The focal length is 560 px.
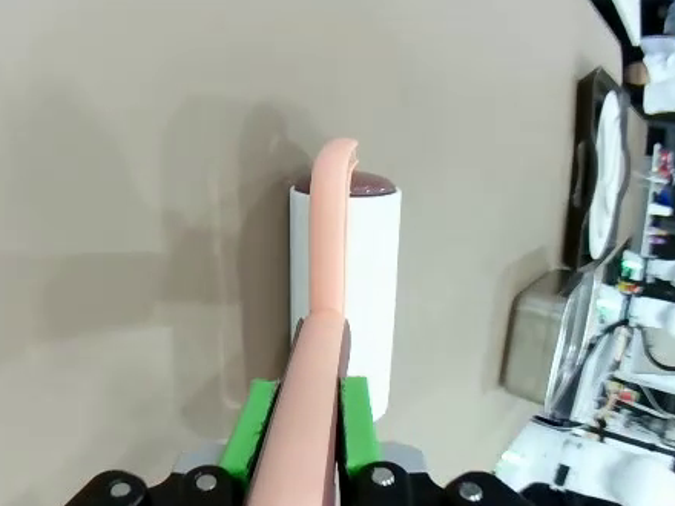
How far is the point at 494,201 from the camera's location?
442mm

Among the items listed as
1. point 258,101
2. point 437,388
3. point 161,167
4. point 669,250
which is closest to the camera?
point 161,167

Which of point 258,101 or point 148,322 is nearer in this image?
point 148,322

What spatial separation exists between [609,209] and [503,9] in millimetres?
592

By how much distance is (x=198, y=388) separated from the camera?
0.210 m

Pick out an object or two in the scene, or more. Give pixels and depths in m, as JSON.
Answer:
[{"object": "lint roller", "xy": [353, 270], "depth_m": 0.205}, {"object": "worktop", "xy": [40, 193], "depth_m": 0.143}]

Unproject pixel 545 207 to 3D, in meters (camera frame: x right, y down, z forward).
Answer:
(0.228, -0.050, 0.582)

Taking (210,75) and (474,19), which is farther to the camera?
(474,19)

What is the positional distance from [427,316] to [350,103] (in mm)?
169

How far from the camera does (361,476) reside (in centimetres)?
10.7

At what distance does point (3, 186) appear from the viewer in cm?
13.4

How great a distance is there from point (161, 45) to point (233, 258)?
8.6cm

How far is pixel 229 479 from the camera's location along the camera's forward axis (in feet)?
0.341

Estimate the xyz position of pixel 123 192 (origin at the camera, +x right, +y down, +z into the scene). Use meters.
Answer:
(-0.068, -0.020, 0.167)

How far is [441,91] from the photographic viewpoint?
33.1 centimetres

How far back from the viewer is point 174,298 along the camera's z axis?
19.2cm

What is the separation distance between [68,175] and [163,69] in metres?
0.048

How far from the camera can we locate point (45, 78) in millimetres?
137
